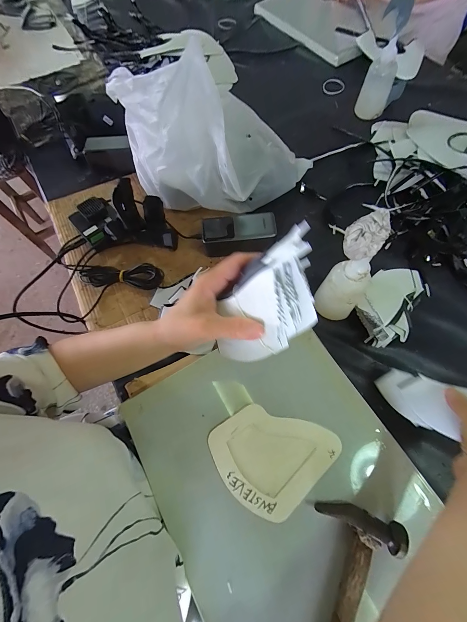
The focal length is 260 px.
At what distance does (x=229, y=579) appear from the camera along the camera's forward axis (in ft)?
0.916

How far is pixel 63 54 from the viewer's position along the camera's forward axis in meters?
0.743

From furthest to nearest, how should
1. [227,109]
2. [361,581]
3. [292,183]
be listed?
[292,183] > [227,109] > [361,581]

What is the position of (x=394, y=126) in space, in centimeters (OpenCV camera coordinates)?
(37.0, -42.5, 59.0)

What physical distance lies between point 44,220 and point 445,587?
6.301 feet

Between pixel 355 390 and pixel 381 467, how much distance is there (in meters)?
0.089

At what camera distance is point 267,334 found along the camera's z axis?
238 millimetres

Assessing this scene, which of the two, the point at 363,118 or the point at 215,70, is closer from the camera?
the point at 363,118

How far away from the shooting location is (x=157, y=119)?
1.254 ft

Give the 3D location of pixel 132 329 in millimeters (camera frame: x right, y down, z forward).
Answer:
(-112, 20, 286)

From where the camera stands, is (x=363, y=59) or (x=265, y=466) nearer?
(x=265, y=466)

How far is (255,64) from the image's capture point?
0.709 m

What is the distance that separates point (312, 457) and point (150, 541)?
19.3 cm

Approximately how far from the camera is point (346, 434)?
32.9 centimetres

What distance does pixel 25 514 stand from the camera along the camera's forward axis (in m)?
0.173

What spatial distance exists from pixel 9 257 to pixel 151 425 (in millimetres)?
1520

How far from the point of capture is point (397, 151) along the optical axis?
0.538 metres

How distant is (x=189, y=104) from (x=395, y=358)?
0.484m

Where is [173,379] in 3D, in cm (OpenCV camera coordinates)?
(-8.4, 9.5, 35.9)

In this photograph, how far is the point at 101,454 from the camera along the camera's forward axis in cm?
24.1

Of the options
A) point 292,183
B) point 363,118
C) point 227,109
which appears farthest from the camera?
point 363,118

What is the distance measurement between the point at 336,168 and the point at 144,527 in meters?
0.674
